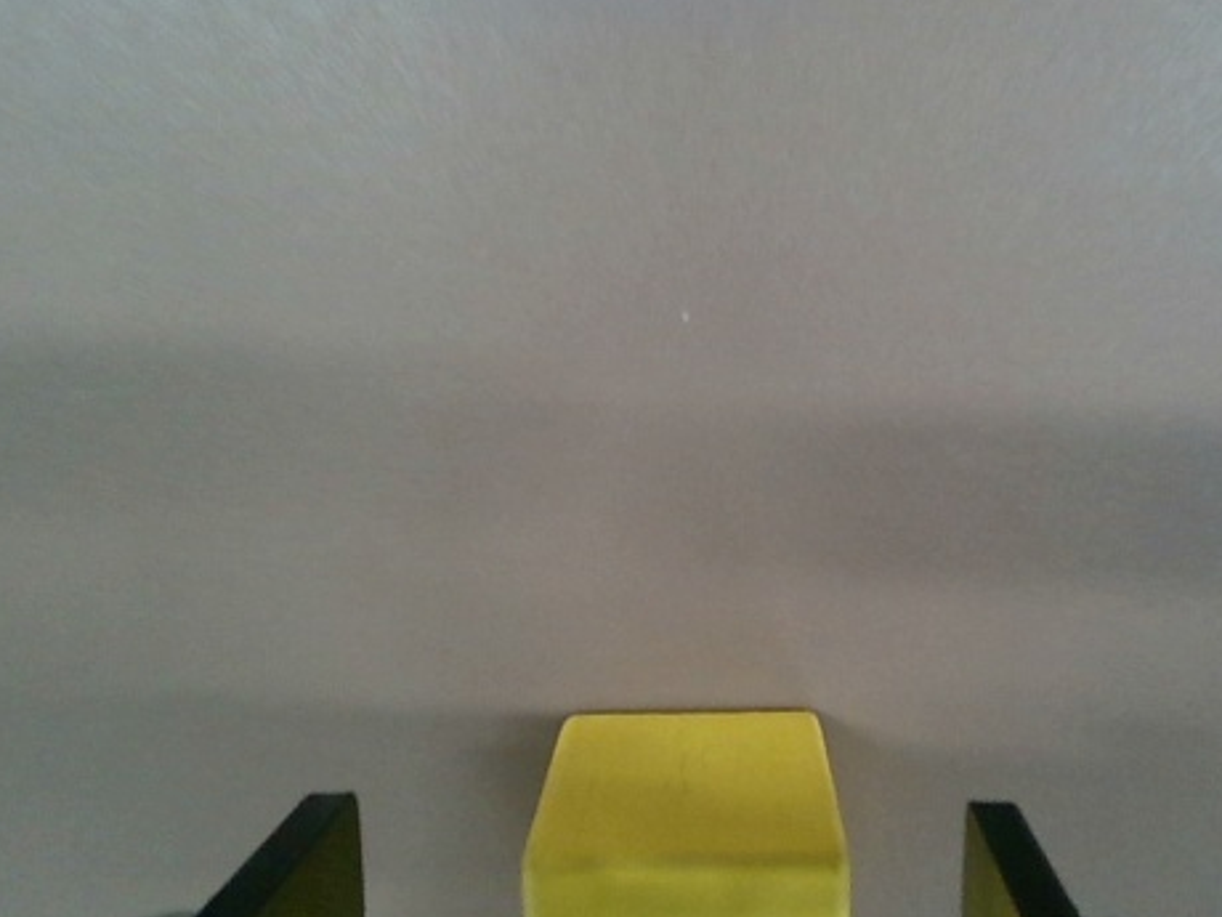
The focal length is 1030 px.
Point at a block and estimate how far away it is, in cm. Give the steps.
Position in the image: (689, 873)
Opposite edges: (524, 898), (848, 898)
Apparent size = 848 - 524 = 324 px
True size ≈ 4.9 cm
Depth = focal length * true size / apparent size = 1030 * 4.9 / 324 = 15.6 cm
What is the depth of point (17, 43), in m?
0.173
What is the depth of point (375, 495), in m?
0.192
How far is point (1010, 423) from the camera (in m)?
0.191
